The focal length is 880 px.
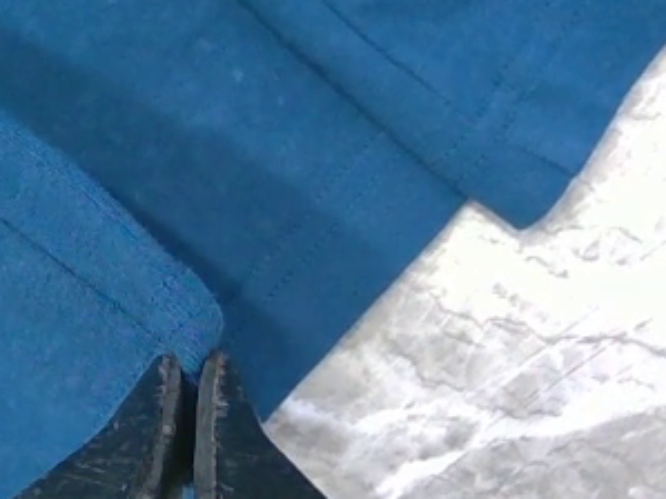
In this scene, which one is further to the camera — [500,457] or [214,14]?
[500,457]

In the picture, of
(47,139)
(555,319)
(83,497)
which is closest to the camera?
(83,497)

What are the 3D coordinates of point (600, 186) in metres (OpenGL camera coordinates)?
(0.060, 0.014, -0.209)

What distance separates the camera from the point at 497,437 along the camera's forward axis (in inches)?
8.36

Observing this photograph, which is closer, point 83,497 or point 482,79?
point 83,497

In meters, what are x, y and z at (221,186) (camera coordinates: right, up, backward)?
(-0.025, 0.014, -0.196)

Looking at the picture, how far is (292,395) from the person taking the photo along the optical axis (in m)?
0.205

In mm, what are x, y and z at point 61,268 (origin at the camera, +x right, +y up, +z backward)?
(-62, -4, -193)

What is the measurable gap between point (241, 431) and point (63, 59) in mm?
116

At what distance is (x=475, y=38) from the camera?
19.3cm

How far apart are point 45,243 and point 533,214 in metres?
0.108

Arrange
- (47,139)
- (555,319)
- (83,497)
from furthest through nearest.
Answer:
(555,319)
(47,139)
(83,497)

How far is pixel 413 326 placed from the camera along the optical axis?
207 mm

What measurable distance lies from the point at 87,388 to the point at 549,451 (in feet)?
0.361

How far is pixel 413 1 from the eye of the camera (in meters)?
0.190

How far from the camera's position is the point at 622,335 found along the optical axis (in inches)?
8.41

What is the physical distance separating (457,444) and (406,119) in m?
0.078

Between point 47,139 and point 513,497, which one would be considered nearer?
point 47,139

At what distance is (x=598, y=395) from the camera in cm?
21.4

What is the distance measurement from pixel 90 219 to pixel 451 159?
0.080 metres

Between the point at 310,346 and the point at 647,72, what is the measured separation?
0.322 ft

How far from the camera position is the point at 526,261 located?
20.9 cm

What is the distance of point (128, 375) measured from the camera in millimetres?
197
